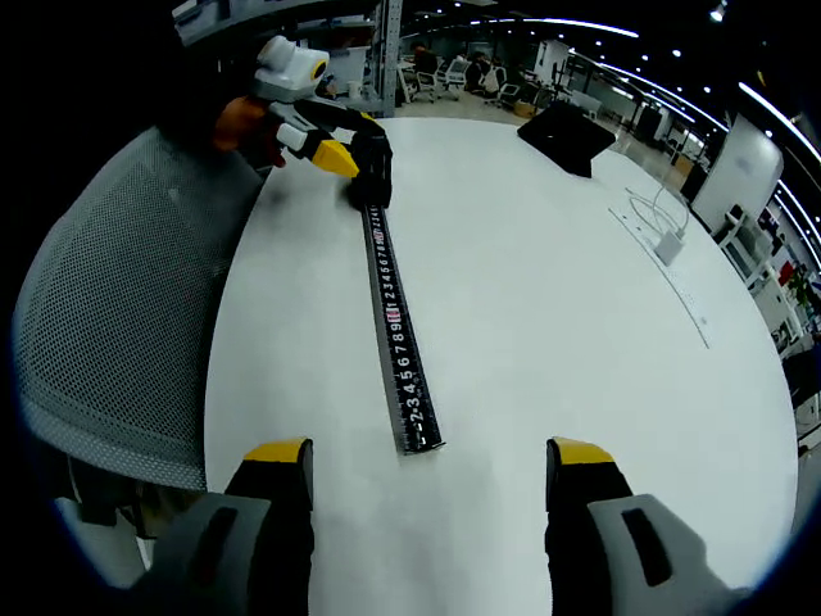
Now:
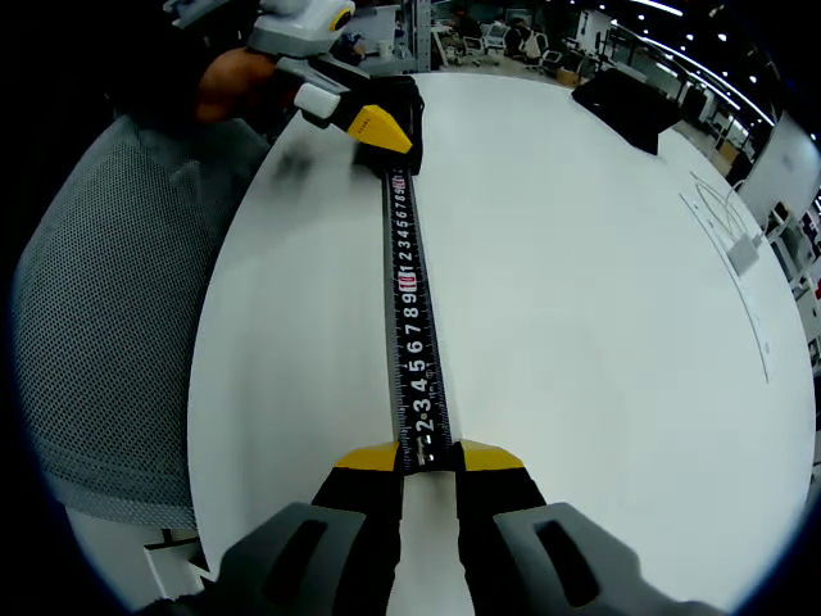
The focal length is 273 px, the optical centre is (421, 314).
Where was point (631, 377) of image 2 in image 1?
[558, 344]
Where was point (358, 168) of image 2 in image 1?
[340, 204]
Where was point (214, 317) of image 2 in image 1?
[229, 316]
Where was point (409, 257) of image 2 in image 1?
[384, 267]
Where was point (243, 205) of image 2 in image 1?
[245, 231]
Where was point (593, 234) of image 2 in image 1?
[523, 247]
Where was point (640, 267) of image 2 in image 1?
[564, 268]
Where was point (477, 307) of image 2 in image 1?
[433, 300]
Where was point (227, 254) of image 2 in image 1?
[236, 268]
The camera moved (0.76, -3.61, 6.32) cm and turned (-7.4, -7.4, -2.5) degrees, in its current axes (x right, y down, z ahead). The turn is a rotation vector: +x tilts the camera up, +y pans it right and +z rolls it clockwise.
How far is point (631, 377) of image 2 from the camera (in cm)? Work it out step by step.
In image 1: (558, 344)
Lens distortion: too large to triangulate
Depth ≈ 13.4 cm
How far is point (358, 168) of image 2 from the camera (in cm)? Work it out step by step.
In image 1: (340, 204)
Lens distortion: too large to triangulate
Depth ≈ 22.9 cm
